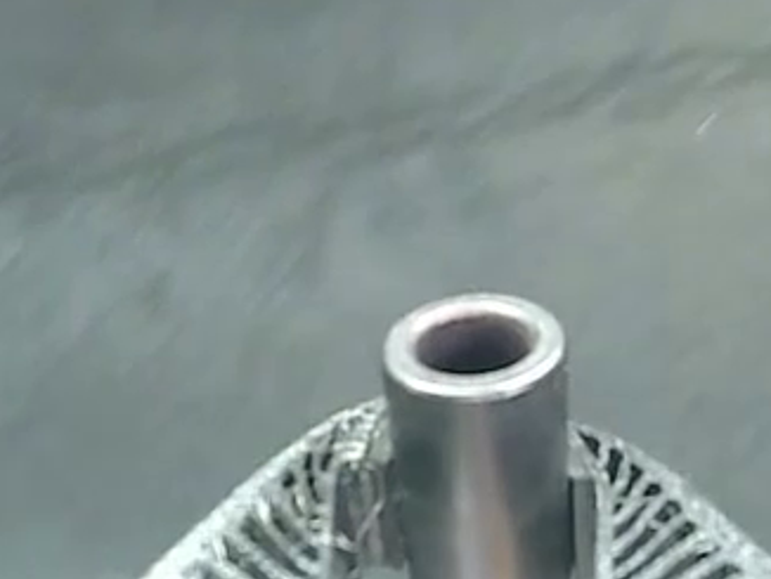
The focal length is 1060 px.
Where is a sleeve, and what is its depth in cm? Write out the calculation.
Position in the image: (476, 521)
Opposite edges: (392, 477), (567, 472)
Span in pixels = √((567 - 392)² + (477 - 472)²) = 175 px
Actual span ≈ 1.9 cm
Depth = focal length · actual span / span in pixels = 1060 · 1.9 / 175 = 11.5 cm
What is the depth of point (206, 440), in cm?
21.4
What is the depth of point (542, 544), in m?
0.12
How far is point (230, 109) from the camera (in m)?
0.25
